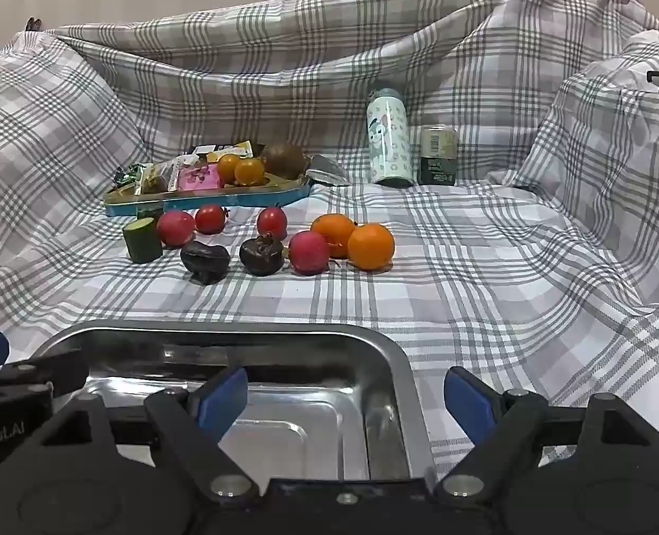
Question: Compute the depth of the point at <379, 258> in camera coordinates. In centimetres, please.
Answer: 33.6 centimetres

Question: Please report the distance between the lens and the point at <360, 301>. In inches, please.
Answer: 11.9 inches

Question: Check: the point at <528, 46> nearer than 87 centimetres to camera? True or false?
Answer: true

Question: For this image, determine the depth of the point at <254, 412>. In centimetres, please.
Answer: 22.7 centimetres

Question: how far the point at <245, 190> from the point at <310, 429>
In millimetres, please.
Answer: 346 millimetres

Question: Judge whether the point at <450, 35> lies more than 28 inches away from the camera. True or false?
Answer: false

